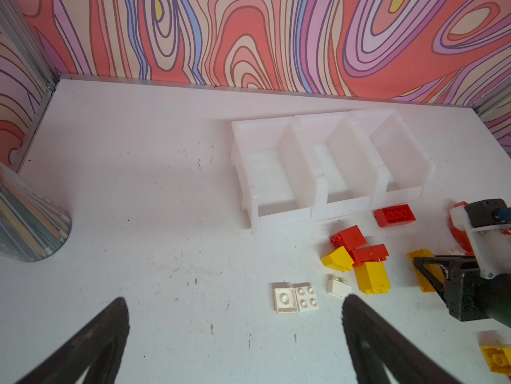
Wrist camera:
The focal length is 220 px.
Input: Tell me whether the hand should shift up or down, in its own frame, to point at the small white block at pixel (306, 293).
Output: Down
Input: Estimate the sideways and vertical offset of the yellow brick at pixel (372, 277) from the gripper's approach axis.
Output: Right: 22.3 cm, down: 18.2 cm
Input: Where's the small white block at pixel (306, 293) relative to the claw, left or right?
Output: Right
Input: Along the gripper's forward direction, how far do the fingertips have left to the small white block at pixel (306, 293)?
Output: ~16.8 cm
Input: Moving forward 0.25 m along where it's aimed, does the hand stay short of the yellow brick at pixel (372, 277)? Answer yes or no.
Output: No
